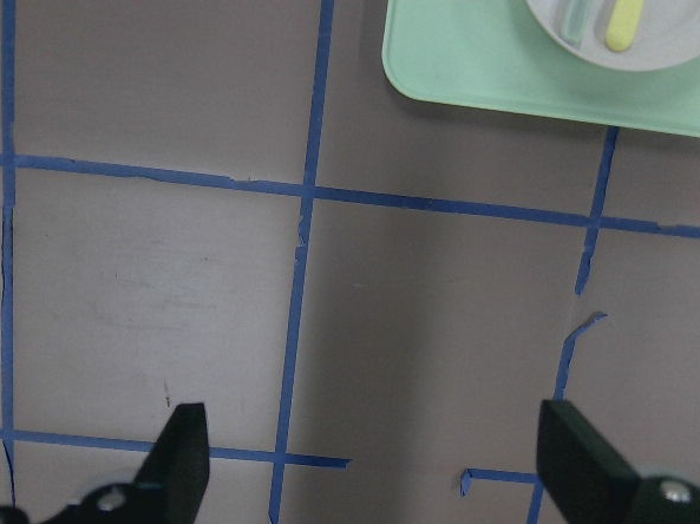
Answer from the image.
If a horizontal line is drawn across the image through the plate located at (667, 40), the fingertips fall below it.
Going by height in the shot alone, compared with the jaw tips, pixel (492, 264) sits higher.
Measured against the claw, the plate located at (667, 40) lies right.
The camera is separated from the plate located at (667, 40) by 421mm.
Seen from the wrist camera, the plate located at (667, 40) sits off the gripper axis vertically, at 165mm up.
